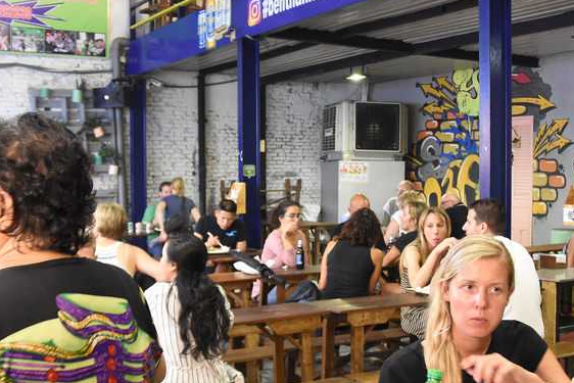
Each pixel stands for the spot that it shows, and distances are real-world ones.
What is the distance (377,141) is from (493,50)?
26.2 ft

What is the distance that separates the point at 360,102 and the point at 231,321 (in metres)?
9.87

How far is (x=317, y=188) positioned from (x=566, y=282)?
8799 millimetres

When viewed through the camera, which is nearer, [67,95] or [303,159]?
[67,95]

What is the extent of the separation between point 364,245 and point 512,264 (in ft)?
11.7

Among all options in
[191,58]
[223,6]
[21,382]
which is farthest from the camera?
[191,58]

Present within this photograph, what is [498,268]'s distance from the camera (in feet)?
7.53

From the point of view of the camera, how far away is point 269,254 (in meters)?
7.48

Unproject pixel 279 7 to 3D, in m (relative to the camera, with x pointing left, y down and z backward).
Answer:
(0.08, -2.04, -8.19)

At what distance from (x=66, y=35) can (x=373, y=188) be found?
609 centimetres

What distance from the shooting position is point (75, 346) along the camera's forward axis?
1412mm

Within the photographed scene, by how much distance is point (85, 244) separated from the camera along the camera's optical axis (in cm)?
164

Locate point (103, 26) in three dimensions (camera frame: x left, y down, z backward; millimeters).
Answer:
(3023, -2727, -12268)

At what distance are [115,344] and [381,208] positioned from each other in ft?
41.4

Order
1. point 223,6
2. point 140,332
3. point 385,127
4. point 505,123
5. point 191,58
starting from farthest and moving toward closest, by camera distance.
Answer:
point 385,127 > point 191,58 > point 223,6 > point 505,123 > point 140,332

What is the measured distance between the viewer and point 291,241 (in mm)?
7519

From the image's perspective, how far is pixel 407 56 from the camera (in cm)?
1082

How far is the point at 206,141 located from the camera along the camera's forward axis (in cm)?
1336

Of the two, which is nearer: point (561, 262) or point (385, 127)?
point (561, 262)

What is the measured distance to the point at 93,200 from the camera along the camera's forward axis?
164cm

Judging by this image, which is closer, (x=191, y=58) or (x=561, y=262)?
(x=561, y=262)

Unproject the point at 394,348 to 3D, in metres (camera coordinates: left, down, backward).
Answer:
(-1.02, 1.49, -6.73)

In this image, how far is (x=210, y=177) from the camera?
43.9 feet
